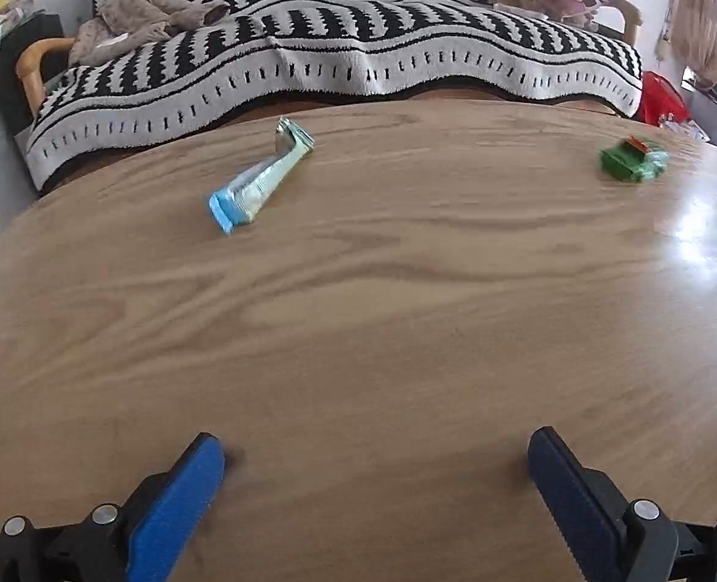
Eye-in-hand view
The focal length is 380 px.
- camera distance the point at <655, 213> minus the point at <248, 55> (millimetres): -413
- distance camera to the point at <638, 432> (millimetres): 106
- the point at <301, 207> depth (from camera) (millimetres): 200
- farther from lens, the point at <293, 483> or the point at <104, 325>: point at <104, 325>
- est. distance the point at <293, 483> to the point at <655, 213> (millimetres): 276
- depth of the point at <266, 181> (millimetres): 194
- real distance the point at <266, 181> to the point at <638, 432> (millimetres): 212
